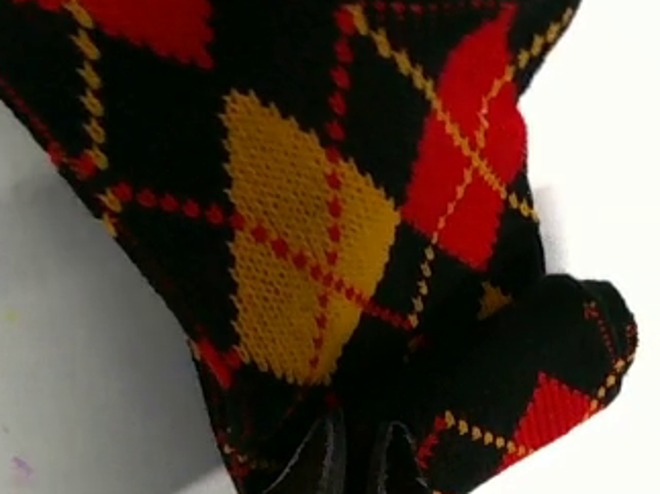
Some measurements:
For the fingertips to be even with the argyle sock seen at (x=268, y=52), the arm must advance 0.012 meters.
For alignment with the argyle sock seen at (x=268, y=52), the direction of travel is left.
